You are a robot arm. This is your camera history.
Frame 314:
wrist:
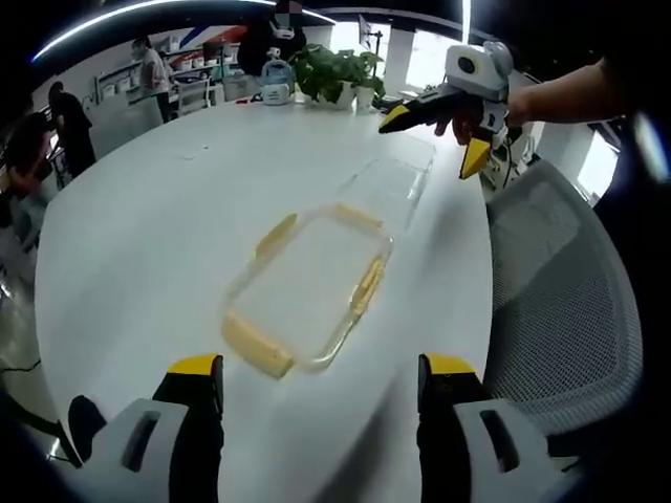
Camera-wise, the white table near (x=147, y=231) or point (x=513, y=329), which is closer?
Point (x=513, y=329)
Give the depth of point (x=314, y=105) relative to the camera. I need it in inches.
31.0 inches
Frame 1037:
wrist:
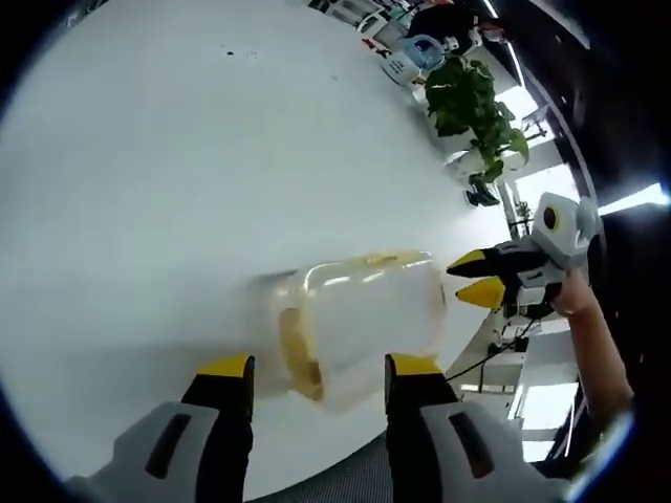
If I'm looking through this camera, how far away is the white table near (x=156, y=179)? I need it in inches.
5.4 inches
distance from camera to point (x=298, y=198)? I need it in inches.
8.5 inches
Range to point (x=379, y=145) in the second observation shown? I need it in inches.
12.6 inches
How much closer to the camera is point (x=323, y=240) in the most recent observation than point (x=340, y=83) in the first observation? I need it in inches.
16.6 inches
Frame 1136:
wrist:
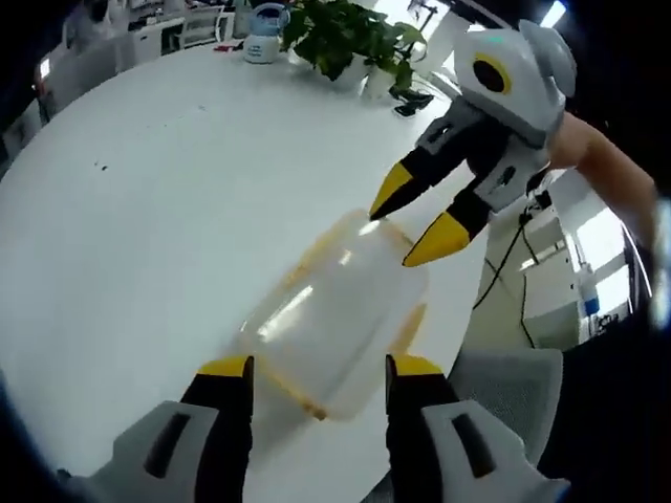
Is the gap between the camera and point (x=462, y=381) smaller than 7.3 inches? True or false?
False
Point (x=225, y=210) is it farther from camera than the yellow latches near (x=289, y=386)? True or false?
True
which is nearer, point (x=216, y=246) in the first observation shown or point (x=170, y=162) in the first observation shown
Point (x=216, y=246) in the first observation shown
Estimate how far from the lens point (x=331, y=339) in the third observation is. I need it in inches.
8.6 inches
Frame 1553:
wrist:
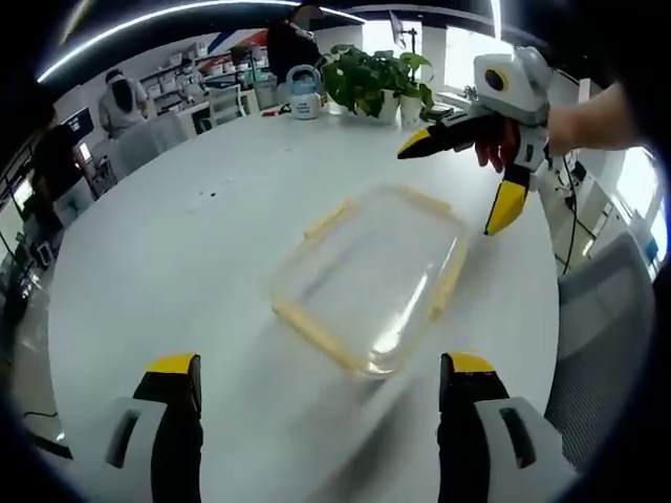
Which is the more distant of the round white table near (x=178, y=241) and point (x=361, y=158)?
Point (x=361, y=158)
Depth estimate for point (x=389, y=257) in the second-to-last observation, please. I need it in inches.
11.3 inches
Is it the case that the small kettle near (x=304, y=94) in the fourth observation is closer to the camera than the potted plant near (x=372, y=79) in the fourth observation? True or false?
False
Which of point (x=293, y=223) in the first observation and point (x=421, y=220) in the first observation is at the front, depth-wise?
Point (x=293, y=223) in the first observation
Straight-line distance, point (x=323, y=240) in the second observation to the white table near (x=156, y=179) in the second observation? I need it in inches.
6.8 inches
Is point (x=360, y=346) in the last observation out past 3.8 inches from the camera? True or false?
True
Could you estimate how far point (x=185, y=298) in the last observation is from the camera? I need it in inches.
8.5 inches
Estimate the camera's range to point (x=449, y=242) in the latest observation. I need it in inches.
10.4 inches
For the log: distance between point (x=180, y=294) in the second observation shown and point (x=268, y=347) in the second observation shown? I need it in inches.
3.3 inches
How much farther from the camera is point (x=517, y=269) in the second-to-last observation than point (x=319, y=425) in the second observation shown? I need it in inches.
67.0 inches
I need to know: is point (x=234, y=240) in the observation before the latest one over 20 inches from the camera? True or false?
False
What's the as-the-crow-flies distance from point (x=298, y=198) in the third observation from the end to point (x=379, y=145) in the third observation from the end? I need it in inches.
7.5 inches
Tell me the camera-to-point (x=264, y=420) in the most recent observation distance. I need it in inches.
5.4 inches
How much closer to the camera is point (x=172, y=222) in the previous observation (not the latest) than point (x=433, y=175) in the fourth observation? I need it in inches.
7.1 inches
